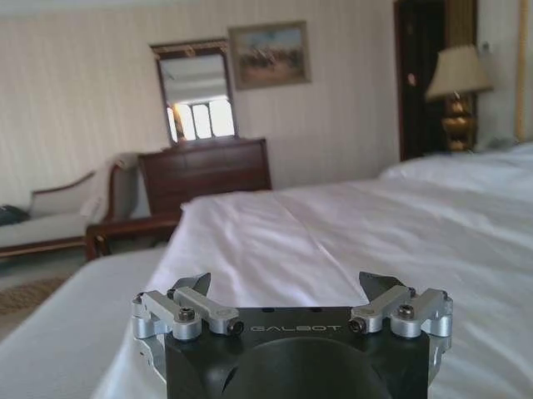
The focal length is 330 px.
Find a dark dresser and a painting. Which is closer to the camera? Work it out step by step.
Dark dresser: pixel (187, 170), depth: about 302.8 cm
Painting: pixel (269, 53), depth: about 338.2 cm
Compare the depths: 302.8 < 338.2
Answer: dark dresser
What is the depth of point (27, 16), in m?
3.037
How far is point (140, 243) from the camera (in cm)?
312.3
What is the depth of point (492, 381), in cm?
34.6
